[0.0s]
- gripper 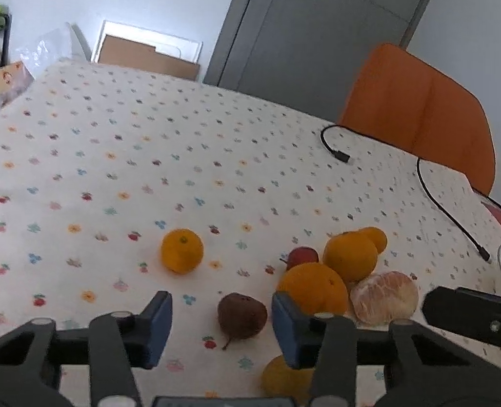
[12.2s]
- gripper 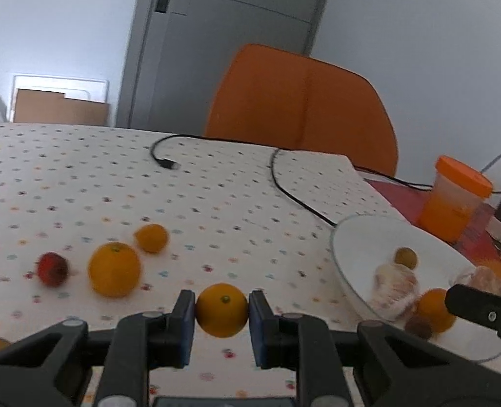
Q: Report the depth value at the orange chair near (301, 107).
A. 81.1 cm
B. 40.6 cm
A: A
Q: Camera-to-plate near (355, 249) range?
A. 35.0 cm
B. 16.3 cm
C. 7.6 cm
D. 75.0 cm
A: A
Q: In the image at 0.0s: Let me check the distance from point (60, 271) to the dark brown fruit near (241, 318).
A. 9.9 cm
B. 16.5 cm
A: A
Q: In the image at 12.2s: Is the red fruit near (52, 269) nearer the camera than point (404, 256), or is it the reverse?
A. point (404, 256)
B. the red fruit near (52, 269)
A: B
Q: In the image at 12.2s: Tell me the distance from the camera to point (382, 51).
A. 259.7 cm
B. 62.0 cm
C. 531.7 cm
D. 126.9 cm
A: D
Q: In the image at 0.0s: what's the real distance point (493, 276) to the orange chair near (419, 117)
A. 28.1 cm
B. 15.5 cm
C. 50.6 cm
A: C
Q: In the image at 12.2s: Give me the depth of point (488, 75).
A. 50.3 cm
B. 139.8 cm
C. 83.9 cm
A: C
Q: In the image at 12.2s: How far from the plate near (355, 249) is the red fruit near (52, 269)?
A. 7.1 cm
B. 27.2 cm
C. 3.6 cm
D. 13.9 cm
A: B
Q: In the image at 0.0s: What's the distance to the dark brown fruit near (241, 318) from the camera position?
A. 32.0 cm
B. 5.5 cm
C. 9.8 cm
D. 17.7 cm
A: D
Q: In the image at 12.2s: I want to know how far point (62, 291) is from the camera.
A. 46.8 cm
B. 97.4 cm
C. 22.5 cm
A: C
